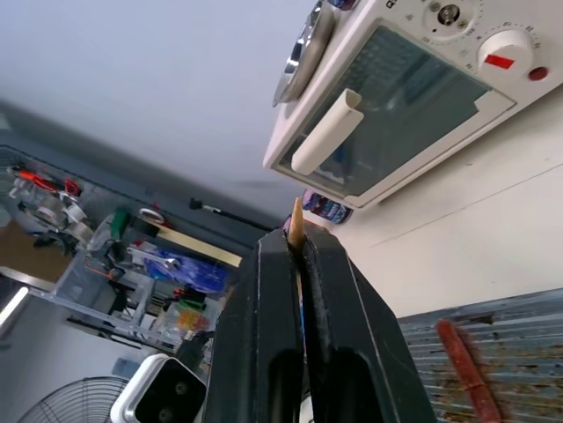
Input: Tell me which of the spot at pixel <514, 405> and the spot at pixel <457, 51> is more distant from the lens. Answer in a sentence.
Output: Between the spot at pixel <514, 405> and the spot at pixel <457, 51>, the object deeper in the scene is the spot at pixel <457, 51>.
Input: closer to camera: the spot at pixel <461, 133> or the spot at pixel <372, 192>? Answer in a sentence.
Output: The spot at pixel <461, 133> and the spot at pixel <372, 192> differ in depth, and the closer of them is the spot at pixel <461, 133>.
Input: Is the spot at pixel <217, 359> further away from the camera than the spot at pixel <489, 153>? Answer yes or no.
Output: no
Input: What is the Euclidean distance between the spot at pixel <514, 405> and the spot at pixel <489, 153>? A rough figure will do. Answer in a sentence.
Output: The distance from the spot at pixel <514, 405> to the spot at pixel <489, 153> is 257 millimeters.
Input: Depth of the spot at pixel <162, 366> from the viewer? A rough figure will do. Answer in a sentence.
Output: Along the camera's viewing axis, the spot at pixel <162, 366> is 224 millimeters out.
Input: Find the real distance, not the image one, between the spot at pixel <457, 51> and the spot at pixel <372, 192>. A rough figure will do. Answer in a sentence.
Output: Between the spot at pixel <457, 51> and the spot at pixel <372, 192>, the distance is 240 millimeters.
